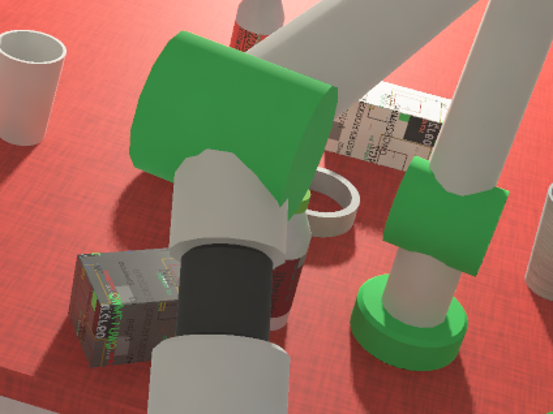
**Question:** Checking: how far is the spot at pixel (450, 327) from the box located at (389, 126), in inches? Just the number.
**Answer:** 12.4

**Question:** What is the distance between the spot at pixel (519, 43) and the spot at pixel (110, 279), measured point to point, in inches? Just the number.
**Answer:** 14.7

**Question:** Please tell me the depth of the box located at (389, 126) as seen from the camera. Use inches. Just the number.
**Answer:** 52.4

